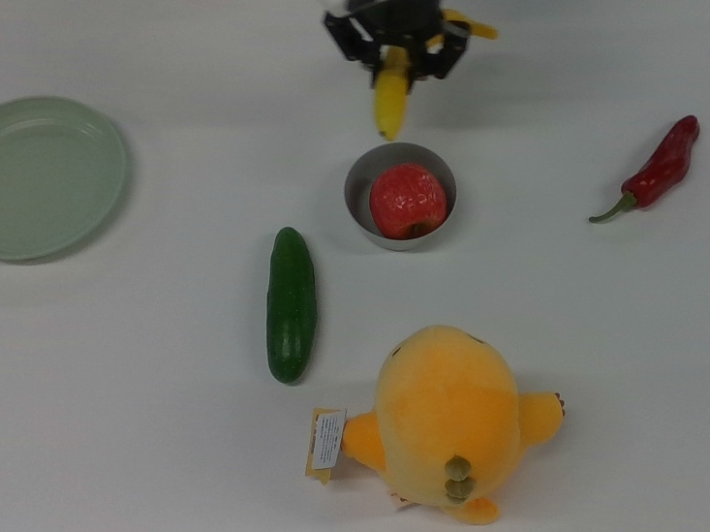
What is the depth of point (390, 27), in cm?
73.8
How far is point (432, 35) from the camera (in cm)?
77.7
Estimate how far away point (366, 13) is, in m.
0.739
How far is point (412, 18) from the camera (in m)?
0.729
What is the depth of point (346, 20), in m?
0.791
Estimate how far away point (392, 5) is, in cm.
71.4
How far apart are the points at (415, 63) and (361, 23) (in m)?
0.066
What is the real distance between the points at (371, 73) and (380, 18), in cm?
11.5
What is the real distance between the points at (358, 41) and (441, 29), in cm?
9.5
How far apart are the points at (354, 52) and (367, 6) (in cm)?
9.3
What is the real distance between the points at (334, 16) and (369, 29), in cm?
3.3
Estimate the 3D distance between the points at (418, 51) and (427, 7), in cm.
7.7
